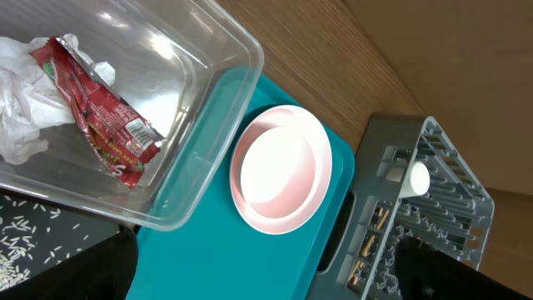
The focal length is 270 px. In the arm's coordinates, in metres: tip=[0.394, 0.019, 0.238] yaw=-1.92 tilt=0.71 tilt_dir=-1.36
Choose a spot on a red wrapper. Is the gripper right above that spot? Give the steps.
Red wrapper: pixel (119, 132)
Going straight down, the gripper lands at: (139, 165)
Error right in the picture ≈ -0.015 m
Error up in the picture ≈ 0.033 m
Picture right, in the arm's axes = (cos(yaw), sin(yaw)) = (cos(-1.92), sin(-1.92)) = (-0.342, -0.940)
Picture up, in the arm's axes = (-sin(yaw), cos(yaw)) = (0.940, -0.342)
Move = error right × picture right + error up × picture up = -0.015 × (-0.342, -0.940) + 0.033 × (0.940, -0.342) = (0.036, 0.003) m
New position = tip + move = (0.394, 0.019) + (0.036, 0.003) = (0.430, 0.022) m
Length of the move = √(0.036² + 0.003²) = 0.036 m
Lined up (within 0.02 m)? 0.036 ≥ 0.02, so no
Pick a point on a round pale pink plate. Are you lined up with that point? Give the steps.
Round pale pink plate: pixel (286, 182)
Going straight down, the gripper lands at: (139, 165)
Error right in the picture ≈ 0.210 m
Error up in the picture ≈ -0.046 m
Picture right, in the arm's axes = (cos(yaw), sin(yaw)) = (cos(-1.92), sin(-1.92)) = (-0.342, -0.940)
Picture up, in the arm's axes = (-sin(yaw), cos(yaw)) = (0.940, -0.342)
Move = error right × picture right + error up × picture up = 0.210 × (-0.342, -0.940) + (-0.046) × (0.940, -0.342) = (-0.115, -0.182) m
New position = tip + move = (0.394, 0.019) + (-0.115, -0.182) = (0.279, -0.163) m
Length of the move = √((-0.115)² + (-0.182)²) = 0.215 m
Lined up (within 0.02 m)? 0.215 ≥ 0.02, so no
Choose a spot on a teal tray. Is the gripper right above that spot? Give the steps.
Teal tray: pixel (213, 259)
Going straight down, the gripper lands at: (139, 165)
Error right in the picture ≈ 0.092 m
Error up in the picture ≈ -0.138 m
Picture right, in the arm's axes = (cos(yaw), sin(yaw)) = (cos(-1.92), sin(-1.92)) = (-0.342, -0.940)
Picture up, in the arm's axes = (-sin(yaw), cos(yaw)) = (0.940, -0.342)
Move = error right × picture right + error up × picture up = 0.092 × (-0.342, -0.940) + (-0.138) × (0.940, -0.342) = (-0.161, -0.039) m
New position = tip + move = (0.394, 0.019) + (-0.161, -0.039) = (0.233, -0.020) m
Length of the move = √((-0.161)² + (-0.039)²) = 0.166 m
Lined up (within 0.02 m)? 0.166 ≥ 0.02, so no
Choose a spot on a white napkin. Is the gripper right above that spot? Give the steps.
White napkin: pixel (34, 107)
Going straight down, the gripper lands at: (139, 165)
Error right in the picture ≈ -0.077 m
Error up in the picture ≈ 0.054 m
Picture right, in the arm's axes = (cos(yaw), sin(yaw)) = (cos(-1.92), sin(-1.92)) = (-0.342, -0.940)
Picture up, in the arm's axes = (-sin(yaw), cos(yaw)) = (0.940, -0.342)
Move = error right × picture right + error up × picture up = -0.077 × (-0.342, -0.940) + 0.054 × (0.940, -0.342) = (0.077, 0.054) m
New position = tip + move = (0.394, 0.019) + (0.077, 0.054) = (0.471, 0.073) m
Length of the move = √(0.077² + 0.054²) = 0.094 m
Lined up (within 0.02 m)? 0.094 ≥ 0.02, so no
